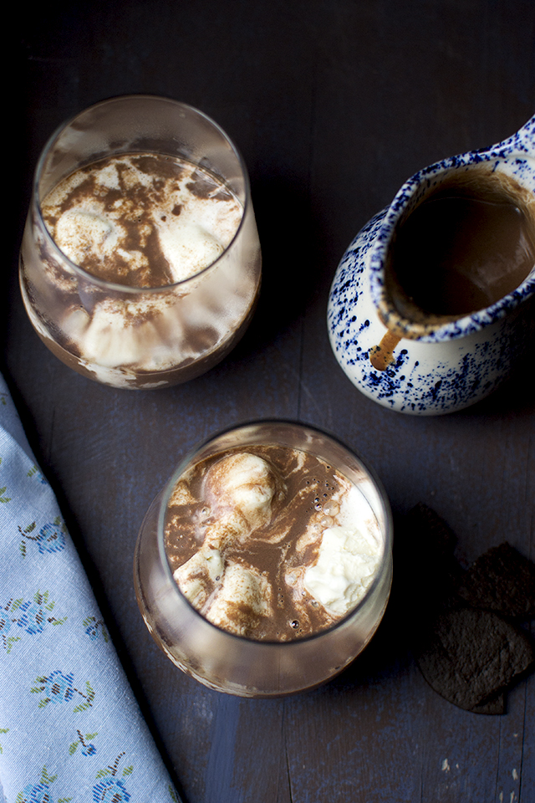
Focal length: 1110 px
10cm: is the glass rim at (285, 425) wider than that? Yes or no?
no
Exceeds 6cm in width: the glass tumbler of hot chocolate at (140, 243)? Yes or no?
yes
